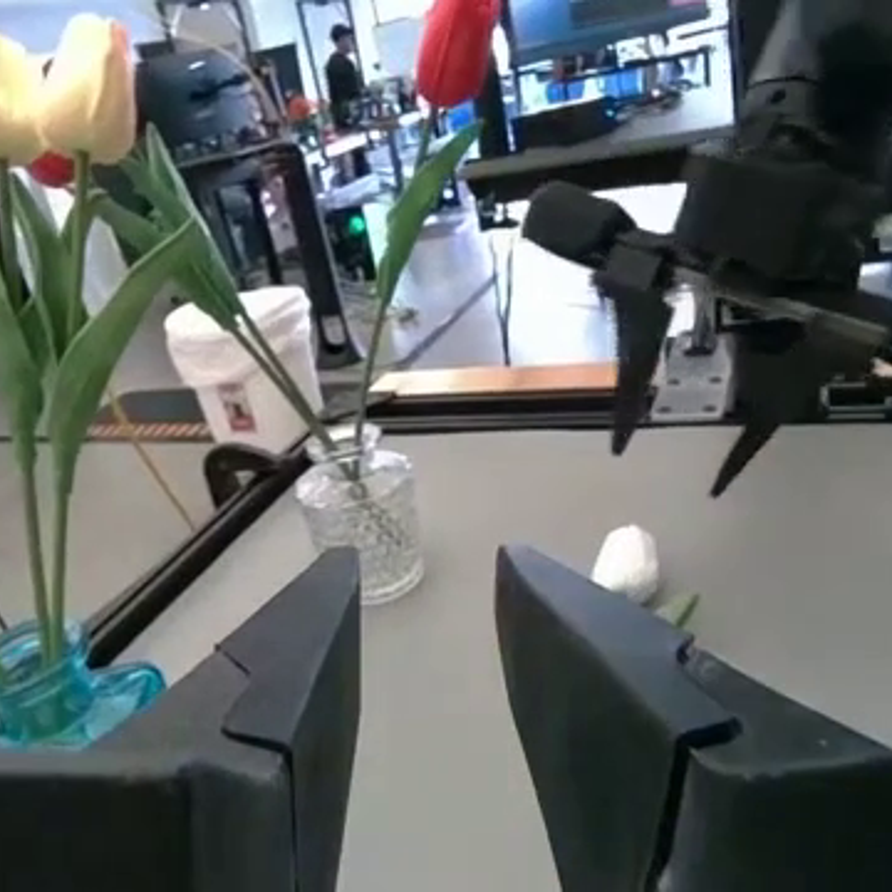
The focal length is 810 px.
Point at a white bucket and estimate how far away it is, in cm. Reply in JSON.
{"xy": [253, 419], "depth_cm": 249.2}
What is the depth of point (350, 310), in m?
4.276
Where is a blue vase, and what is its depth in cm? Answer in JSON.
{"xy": [65, 702], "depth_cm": 28.6}
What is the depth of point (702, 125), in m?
1.004
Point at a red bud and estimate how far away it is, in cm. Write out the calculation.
Pixel: (439, 63)
Edge pixels: (420, 45), (488, 58)
Span in pixels = sqrt((488 - 420)^2 + (58 - 45)^2) = 69 px
Physical span: about 2.8 cm
Distance from the camera = focal length * physical span / span in pixels = 810 * 2.8 / 69 = 32.9 cm
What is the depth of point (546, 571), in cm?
9.4
